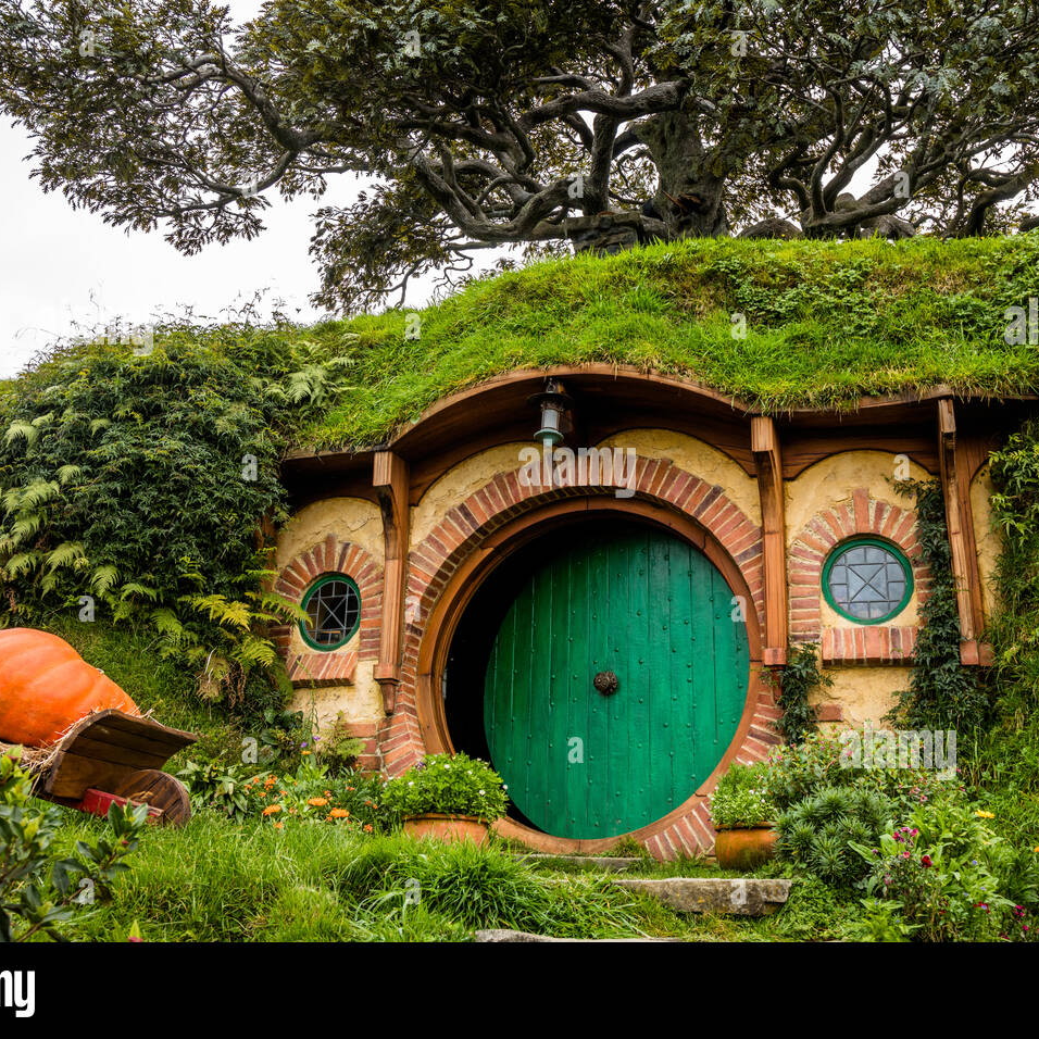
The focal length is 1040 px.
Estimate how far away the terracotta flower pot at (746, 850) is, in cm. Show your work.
Endpoints: (714, 845), (775, 845)
True size ≈ 34.7 cm
Apparent size = 775 − 714 = 61 px
Depth = focal length × true size ÷ apparent size = 1040 × 34.7 ÷ 61 = 591.6 cm
